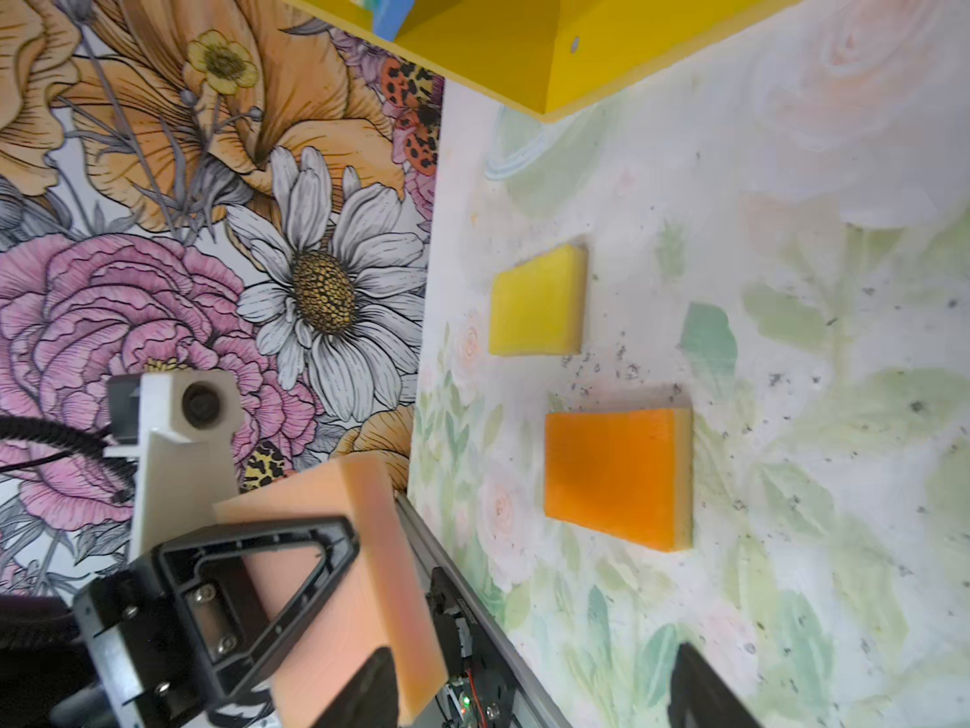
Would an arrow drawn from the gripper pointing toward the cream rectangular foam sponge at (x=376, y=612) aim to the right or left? Left
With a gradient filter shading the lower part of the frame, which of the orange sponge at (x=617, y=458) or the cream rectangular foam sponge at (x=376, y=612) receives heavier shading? The cream rectangular foam sponge
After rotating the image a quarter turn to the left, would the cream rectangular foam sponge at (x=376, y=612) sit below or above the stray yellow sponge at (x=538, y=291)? Below
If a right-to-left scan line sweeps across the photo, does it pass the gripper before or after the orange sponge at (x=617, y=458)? After
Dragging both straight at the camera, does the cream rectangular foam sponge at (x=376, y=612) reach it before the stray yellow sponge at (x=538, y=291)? Yes
